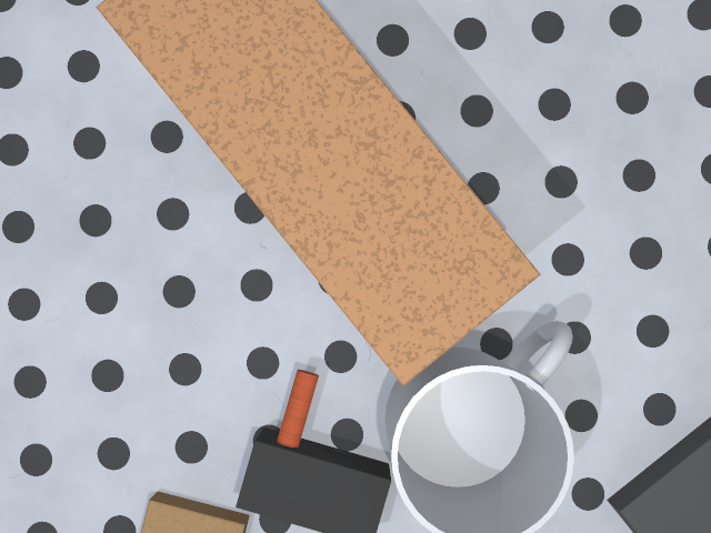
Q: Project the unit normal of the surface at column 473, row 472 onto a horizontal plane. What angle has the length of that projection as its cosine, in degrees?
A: 90°
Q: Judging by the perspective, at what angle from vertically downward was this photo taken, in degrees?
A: 1°
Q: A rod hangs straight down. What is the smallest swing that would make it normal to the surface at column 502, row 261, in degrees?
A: 0°
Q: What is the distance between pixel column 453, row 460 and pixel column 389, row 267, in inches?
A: 8 inches
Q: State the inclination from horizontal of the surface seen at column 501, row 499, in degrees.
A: 90°
